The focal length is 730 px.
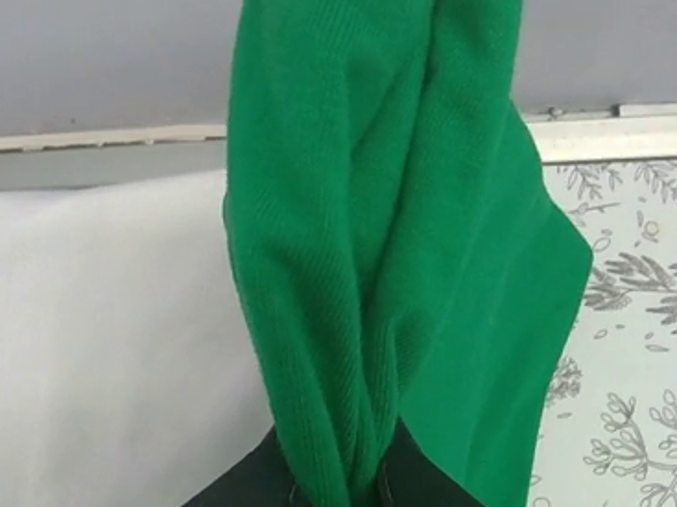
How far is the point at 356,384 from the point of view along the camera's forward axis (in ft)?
0.32

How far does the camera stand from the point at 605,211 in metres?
0.32

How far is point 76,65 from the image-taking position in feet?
1.01

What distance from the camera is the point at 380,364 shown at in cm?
10.6

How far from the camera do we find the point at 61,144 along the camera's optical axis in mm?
365

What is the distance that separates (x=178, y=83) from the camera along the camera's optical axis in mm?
325

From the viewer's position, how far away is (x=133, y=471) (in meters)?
0.29

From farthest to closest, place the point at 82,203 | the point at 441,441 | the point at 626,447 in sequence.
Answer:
1. the point at 82,203
2. the point at 626,447
3. the point at 441,441

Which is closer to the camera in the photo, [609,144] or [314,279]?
[314,279]

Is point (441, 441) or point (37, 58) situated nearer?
point (441, 441)

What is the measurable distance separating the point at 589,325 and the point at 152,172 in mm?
214

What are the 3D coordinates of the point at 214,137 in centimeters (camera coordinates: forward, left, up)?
(35.8, 6.0, 5.6)

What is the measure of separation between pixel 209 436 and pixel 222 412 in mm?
11

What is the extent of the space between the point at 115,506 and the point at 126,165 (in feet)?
0.53

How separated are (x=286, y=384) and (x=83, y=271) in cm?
25.5

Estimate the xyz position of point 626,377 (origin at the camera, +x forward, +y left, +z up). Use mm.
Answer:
(299, -121, -52)

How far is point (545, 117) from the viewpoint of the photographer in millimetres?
355

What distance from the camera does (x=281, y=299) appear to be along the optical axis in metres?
0.09

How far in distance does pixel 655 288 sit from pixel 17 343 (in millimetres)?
279

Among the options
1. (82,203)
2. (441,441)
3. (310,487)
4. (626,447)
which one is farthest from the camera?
(82,203)

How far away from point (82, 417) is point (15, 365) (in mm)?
39

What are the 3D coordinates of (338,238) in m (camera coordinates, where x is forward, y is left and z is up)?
(0.098, 0.000, 0.002)

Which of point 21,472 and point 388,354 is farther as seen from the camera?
point 21,472
